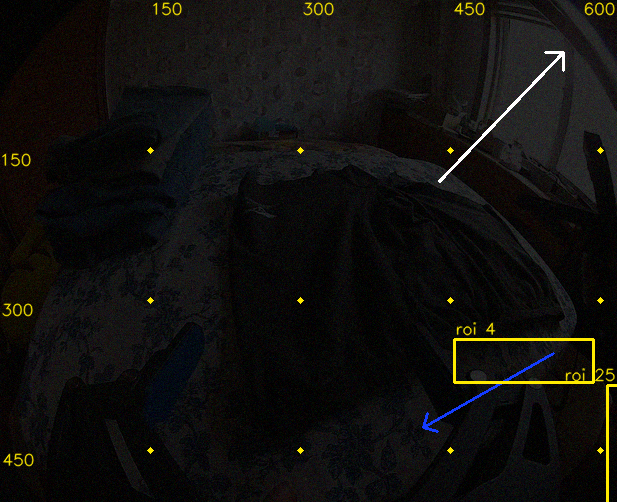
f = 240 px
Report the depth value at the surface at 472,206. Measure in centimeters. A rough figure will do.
Approximately 32 centimetres.
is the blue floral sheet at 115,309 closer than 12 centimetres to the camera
No.
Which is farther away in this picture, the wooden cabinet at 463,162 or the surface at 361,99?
The surface at 361,99.
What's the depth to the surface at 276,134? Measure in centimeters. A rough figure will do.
Approximately 165 centimetres.
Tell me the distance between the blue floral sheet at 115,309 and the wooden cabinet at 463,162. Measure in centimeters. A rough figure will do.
Approximately 175 centimetres.
